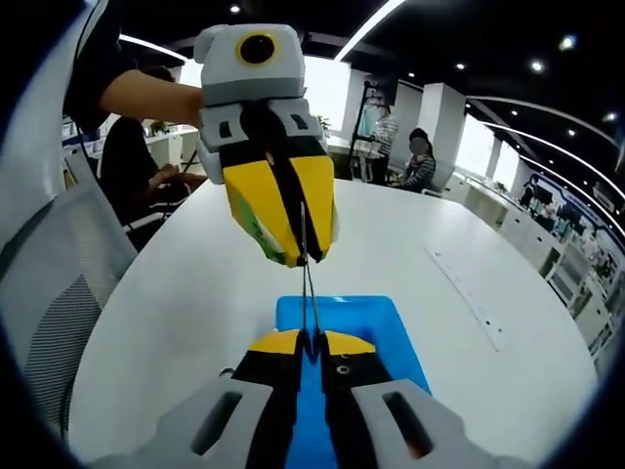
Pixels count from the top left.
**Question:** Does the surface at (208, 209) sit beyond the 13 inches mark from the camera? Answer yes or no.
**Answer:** yes

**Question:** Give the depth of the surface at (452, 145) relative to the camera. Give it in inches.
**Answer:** 129.4 inches

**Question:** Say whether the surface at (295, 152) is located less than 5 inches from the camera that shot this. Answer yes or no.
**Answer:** yes

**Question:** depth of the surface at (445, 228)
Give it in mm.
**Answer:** 555 millimeters

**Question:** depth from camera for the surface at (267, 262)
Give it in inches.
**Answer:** 12.2 inches

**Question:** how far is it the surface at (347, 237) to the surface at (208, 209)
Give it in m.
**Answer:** 0.313 meters

